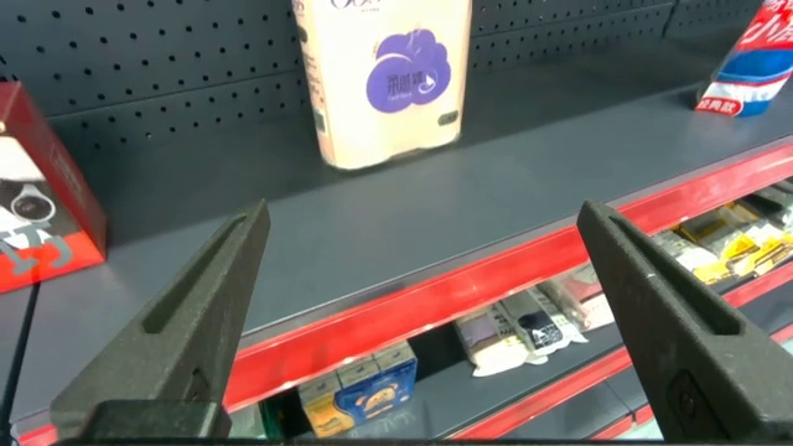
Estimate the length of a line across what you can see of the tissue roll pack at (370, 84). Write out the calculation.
True size: about 15.1 cm
Opposite edges: (309, 84), (464, 84)
Apparent size = 464 - 309 = 155 px
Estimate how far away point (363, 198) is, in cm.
37.9
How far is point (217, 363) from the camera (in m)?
0.09
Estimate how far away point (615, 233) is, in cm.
10.7
